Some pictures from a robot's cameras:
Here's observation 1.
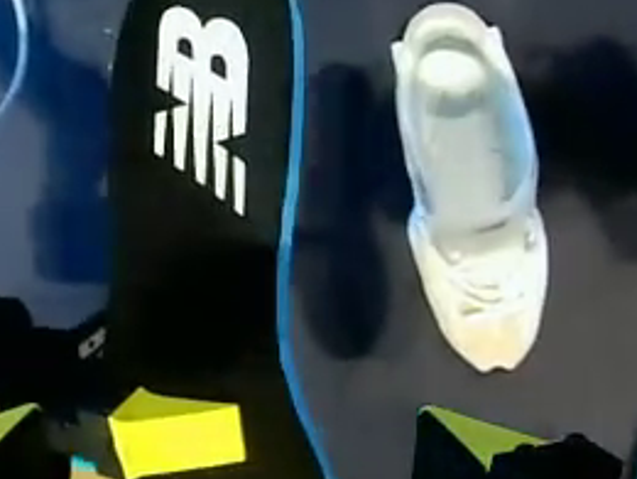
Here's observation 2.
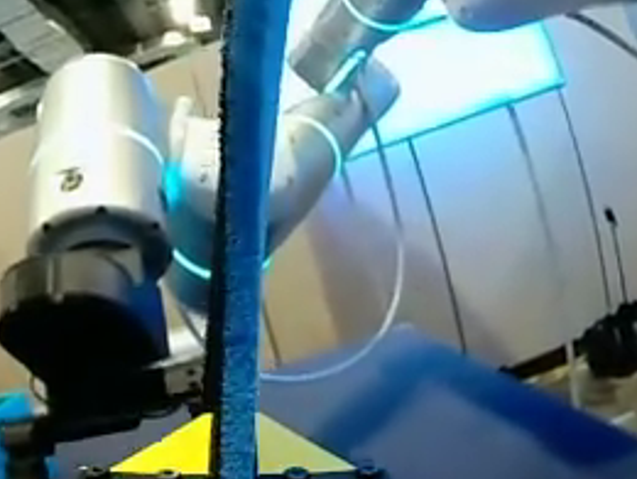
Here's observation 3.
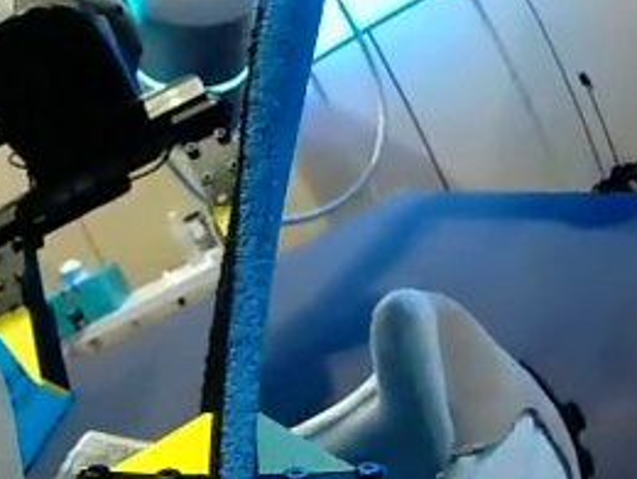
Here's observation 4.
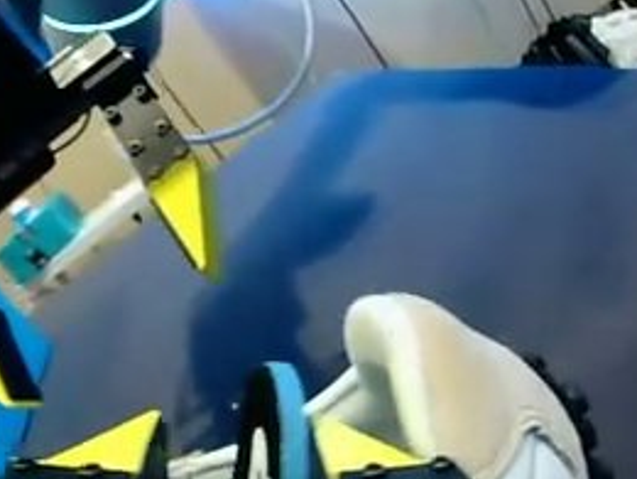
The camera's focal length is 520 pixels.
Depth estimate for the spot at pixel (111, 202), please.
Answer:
The depth is 191.0 centimetres.
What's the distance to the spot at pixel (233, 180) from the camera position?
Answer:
Estimated at 79.6 centimetres.
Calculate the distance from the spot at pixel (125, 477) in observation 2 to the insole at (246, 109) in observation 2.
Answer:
They're about 6.5 centimetres apart.
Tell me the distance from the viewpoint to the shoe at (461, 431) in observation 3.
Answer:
I'd estimate 10.1 centimetres.
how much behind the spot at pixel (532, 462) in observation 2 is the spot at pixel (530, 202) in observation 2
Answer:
It's 180.2 centimetres deeper.
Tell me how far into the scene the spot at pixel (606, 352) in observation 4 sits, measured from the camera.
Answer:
Maybe 19.8 centimetres.
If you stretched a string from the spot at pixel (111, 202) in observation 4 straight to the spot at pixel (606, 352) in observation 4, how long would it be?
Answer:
I'd say 195.9 centimetres.
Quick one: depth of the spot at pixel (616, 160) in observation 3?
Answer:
Maybe 227.3 centimetres.
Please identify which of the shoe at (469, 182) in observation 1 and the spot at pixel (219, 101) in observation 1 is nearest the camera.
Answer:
The spot at pixel (219, 101) in observation 1, it seems.
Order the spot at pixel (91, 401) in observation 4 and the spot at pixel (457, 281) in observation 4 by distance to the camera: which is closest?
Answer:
The spot at pixel (457, 281) in observation 4 is the nearer one.
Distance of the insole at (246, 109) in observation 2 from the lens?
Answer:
The insole at (246, 109) in observation 2 sits about 6.8 centimetres away.
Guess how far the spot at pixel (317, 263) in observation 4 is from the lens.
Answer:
That's 42.0 centimetres.
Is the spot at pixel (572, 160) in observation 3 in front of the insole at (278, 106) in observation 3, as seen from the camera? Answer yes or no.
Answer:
No
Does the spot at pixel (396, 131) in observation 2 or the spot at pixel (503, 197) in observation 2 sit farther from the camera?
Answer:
Looks like the spot at pixel (503, 197) in observation 2.
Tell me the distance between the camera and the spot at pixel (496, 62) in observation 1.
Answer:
The spot at pixel (496, 62) in observation 1 sits about 32.5 centimetres away.
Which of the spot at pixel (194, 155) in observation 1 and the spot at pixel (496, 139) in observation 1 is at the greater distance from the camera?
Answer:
The farther one is the spot at pixel (496, 139) in observation 1.
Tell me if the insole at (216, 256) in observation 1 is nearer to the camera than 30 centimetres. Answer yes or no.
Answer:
Yes
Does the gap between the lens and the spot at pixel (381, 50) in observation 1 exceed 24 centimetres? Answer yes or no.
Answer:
Yes
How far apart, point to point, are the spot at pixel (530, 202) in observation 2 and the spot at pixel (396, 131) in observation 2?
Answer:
I get 86.5 centimetres.
